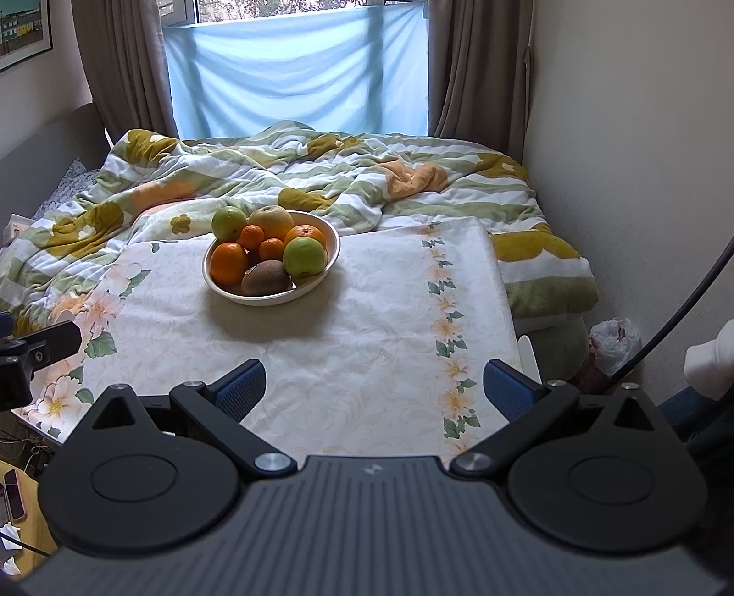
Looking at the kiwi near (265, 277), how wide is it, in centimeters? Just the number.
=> 4.2
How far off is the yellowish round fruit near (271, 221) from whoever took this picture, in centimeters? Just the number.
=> 46.1
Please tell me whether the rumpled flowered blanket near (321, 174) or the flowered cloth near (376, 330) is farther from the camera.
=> rumpled flowered blanket
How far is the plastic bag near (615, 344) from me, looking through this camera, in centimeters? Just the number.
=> 65.4
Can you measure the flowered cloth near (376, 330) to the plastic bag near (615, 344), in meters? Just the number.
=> 0.637
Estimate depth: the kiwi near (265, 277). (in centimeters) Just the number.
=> 40.1
